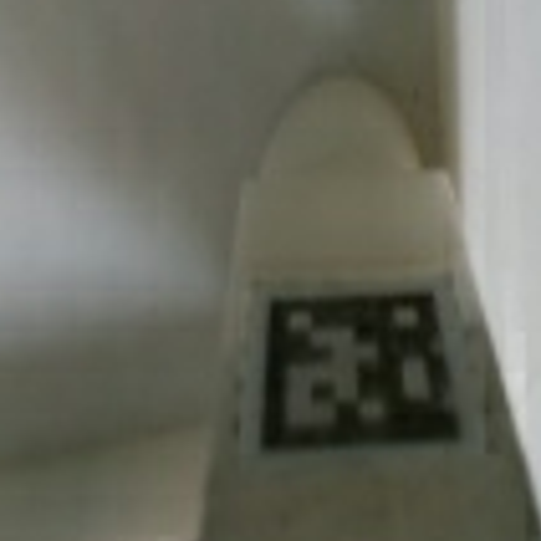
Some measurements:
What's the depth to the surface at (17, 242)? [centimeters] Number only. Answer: 15.1
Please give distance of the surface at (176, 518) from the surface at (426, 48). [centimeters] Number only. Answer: 6.3
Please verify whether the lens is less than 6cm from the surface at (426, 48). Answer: no
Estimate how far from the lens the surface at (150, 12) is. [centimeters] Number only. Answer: 14.1
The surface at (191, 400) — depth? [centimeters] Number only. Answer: 15.5
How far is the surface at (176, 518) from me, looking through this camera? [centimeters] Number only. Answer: 14.3
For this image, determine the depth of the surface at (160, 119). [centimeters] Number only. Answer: 14.5
